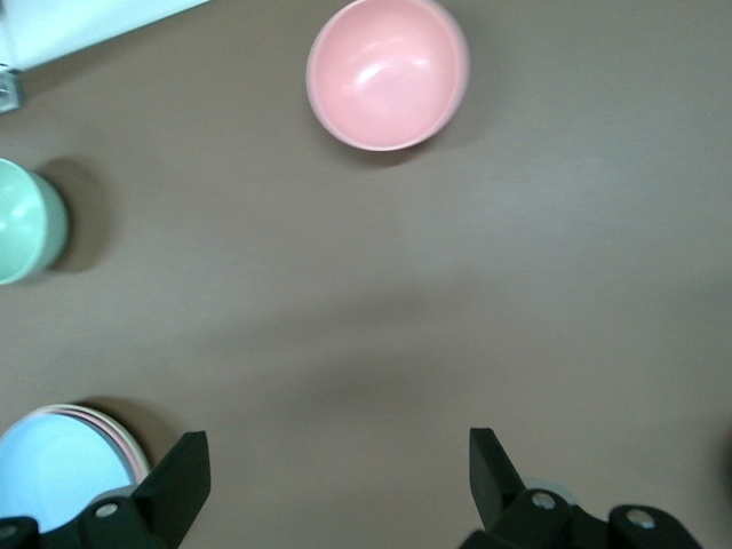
What is the distance between the camera and the pink bowl? Reply in plain English.

0.424 m, roughly.

How far is pixel [126, 368] away from the light blue plate at [52, 463]? Reply in plain English.

I'd say 0.134 m.

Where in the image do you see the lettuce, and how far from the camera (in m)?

I can't spot any lettuce.

